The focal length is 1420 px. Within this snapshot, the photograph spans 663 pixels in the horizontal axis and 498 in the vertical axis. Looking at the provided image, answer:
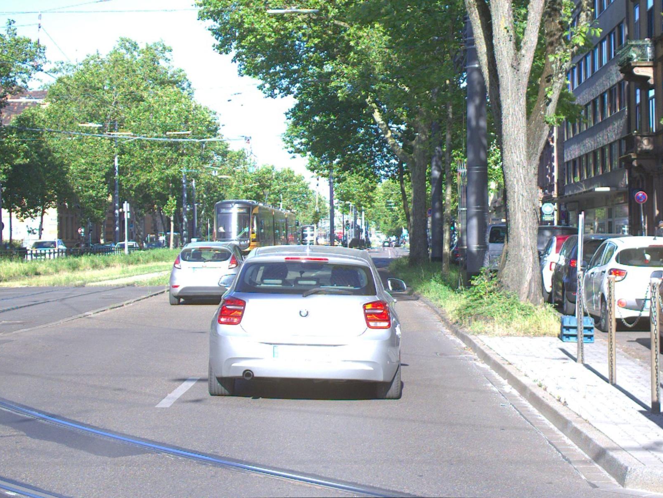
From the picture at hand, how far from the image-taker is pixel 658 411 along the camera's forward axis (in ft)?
37.3

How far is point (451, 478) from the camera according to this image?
861 centimetres

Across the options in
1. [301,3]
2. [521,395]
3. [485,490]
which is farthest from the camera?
[301,3]

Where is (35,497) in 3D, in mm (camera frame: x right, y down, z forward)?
(-1681, 1396, 8083)

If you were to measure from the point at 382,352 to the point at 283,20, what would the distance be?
37967 mm

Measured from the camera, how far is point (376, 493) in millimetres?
8179

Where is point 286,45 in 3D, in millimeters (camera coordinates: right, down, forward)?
(-1812, -8073, 56688)

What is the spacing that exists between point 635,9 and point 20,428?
6018cm

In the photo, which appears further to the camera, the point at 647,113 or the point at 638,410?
the point at 647,113

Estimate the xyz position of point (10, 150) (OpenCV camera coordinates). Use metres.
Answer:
(-17.93, -5.49, 79.47)

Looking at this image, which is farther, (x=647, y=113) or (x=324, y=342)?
(x=647, y=113)

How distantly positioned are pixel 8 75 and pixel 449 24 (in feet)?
146

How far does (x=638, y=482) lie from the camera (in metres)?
8.23

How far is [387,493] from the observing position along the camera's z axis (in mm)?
8191

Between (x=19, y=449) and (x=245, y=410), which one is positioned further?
(x=245, y=410)

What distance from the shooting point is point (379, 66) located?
47451 mm

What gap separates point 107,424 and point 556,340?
9632mm

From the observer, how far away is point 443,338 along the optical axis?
69.2 ft

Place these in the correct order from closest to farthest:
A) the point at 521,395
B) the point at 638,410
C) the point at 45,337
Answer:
the point at 638,410, the point at 521,395, the point at 45,337

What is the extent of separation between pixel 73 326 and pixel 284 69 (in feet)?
119

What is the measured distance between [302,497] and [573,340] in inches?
466

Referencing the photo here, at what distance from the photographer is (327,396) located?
12673 mm

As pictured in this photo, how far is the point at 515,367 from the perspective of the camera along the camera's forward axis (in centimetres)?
1556
